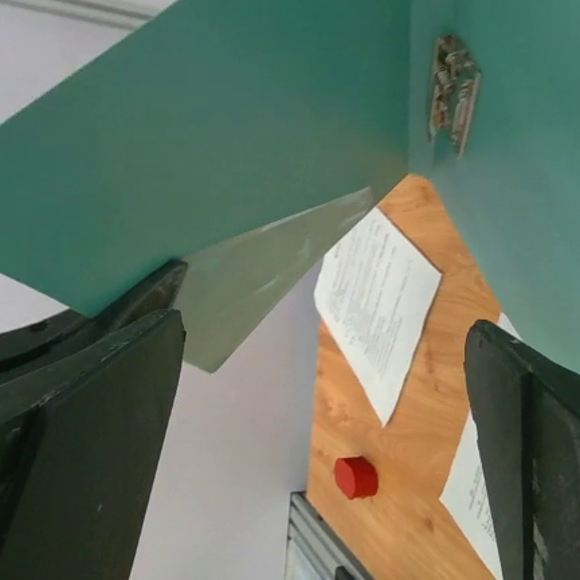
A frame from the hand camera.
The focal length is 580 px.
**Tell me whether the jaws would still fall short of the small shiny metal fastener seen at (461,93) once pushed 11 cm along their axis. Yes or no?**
yes

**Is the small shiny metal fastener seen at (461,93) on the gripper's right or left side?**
right

